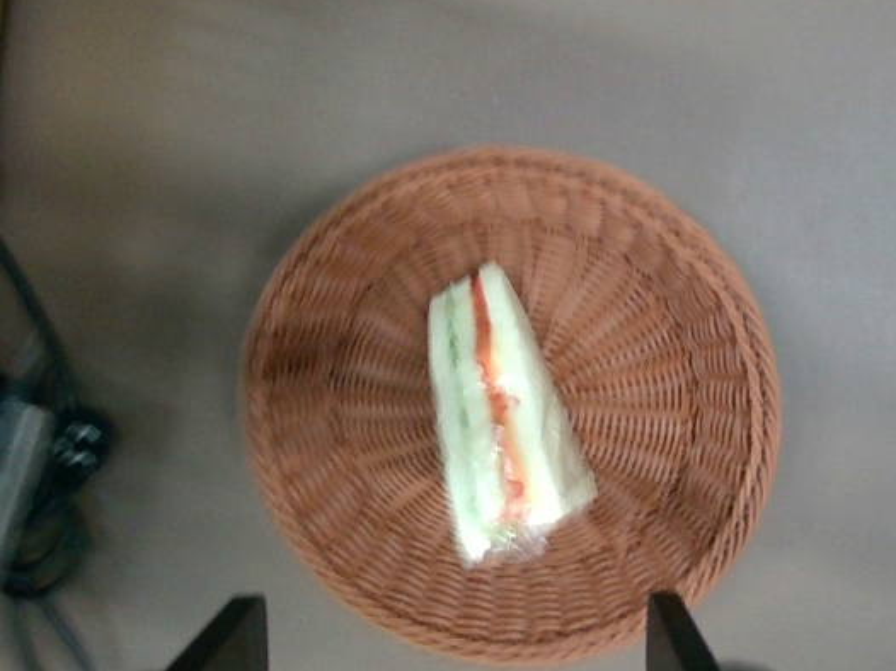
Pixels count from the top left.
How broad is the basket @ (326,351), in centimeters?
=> 28.8 cm
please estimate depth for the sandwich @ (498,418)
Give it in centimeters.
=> 30.9 cm
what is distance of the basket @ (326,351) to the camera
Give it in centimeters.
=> 38.9 cm
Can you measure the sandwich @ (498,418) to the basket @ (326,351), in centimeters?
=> 13.8 cm
